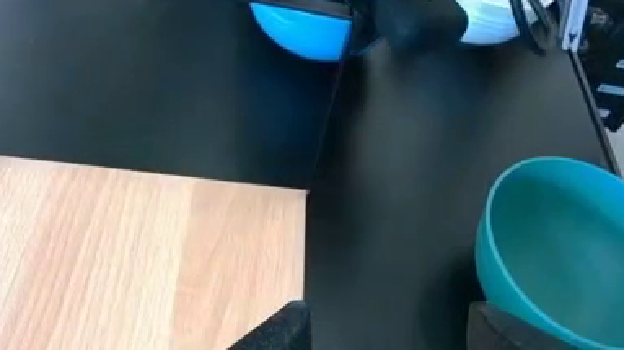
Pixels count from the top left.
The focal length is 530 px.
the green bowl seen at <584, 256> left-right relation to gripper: right
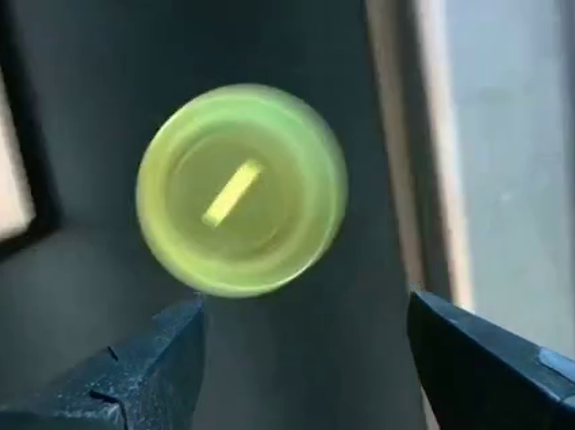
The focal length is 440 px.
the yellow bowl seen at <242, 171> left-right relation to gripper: left
